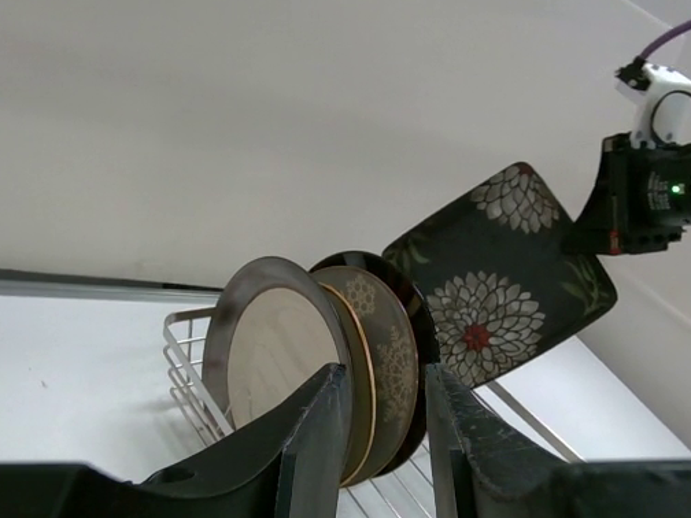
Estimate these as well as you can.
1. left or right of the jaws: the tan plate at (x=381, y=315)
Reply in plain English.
Left, no doubt.
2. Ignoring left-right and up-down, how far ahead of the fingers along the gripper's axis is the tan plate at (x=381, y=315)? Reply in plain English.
Looks like 214 millimeters.
